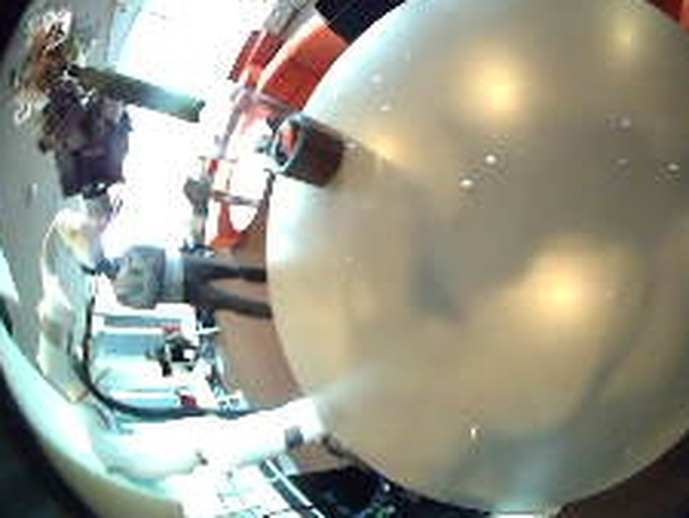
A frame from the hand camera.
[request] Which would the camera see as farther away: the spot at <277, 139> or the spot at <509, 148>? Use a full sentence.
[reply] Of the spot at <277, 139> and the spot at <509, 148>, the more remote from the camera is the spot at <277, 139>.
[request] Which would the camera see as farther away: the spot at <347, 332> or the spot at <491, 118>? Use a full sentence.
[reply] Of the spot at <347, 332> and the spot at <491, 118>, the more remote from the camera is the spot at <347, 332>.
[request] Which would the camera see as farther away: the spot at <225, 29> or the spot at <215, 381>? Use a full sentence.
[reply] Of the spot at <225, 29> and the spot at <215, 381>, the more remote from the camera is the spot at <215, 381>.
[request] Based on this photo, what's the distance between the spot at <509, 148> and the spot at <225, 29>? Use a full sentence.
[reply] The Euclidean distance from the spot at <509, 148> to the spot at <225, 29> measures 533.1 centimetres.
